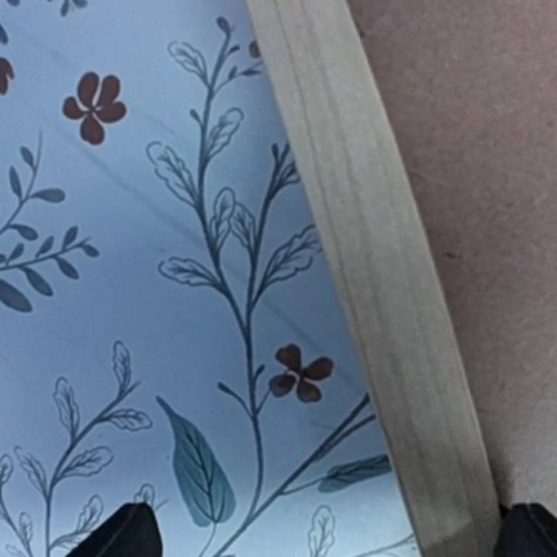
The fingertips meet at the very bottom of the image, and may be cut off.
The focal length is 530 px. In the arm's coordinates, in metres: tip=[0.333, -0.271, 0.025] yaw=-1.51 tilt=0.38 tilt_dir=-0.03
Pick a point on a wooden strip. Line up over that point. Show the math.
Wooden strip: pixel (346, 154)
Going straight down, the gripper lands at: (329, 480)
Error right in the picture ~ 0.003 m
Error up in the picture ~ 0.072 m
Picture right, in the arm's axes = (cos(yaw), sin(yaw)) = (cos(-1.51), sin(-1.51)) = (0.061, -0.998)
Picture up, in the arm's axes = (-sin(yaw), cos(yaw)) = (0.998, 0.061)
Move = error right * picture right + error up * picture up = 0.003 * (0.061, -0.998) + 0.072 * (0.998, 0.061) = (0.072, 0.001) m
Target = tip + move = (0.333, -0.271) + (0.072, 0.001) = (0.405, -0.270) m
Length of the move = sqrt(0.072**2 + 0.001**2) = 0.072 m
Lined up to begin with (within 0.02 m)? 0.072 >= 0.02, so no
